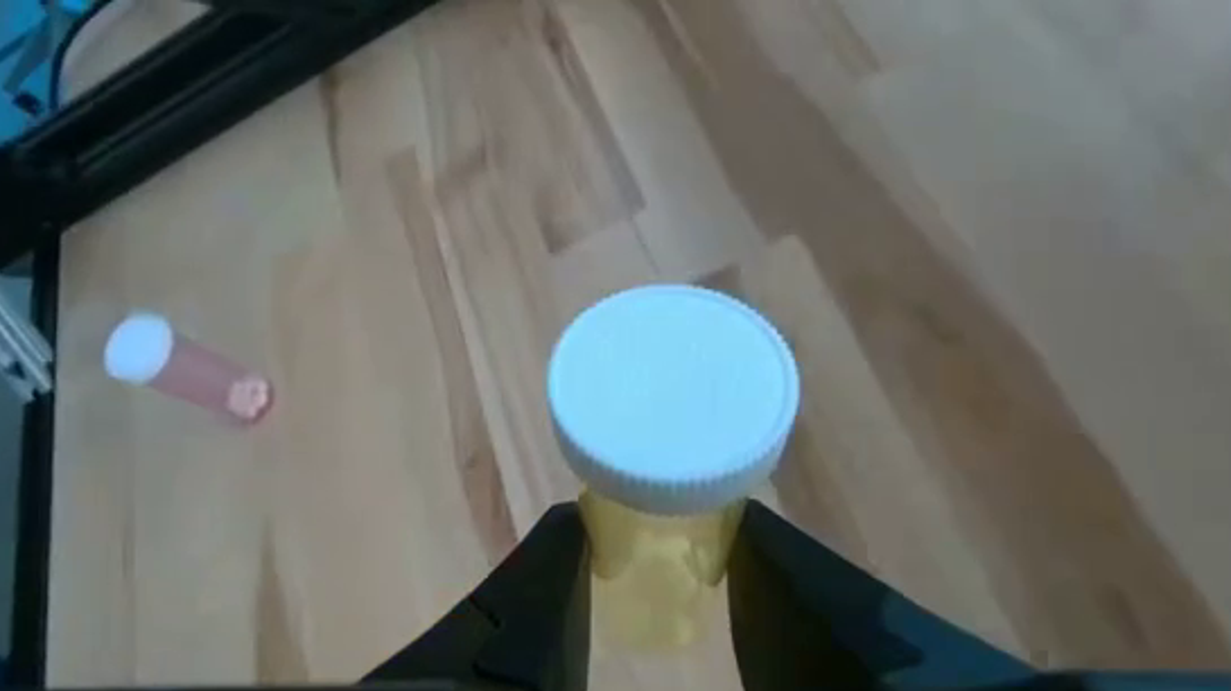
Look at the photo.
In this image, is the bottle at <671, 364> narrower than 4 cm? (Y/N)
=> Y
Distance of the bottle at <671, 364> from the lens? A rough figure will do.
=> It's roughly 8 cm from the lens.
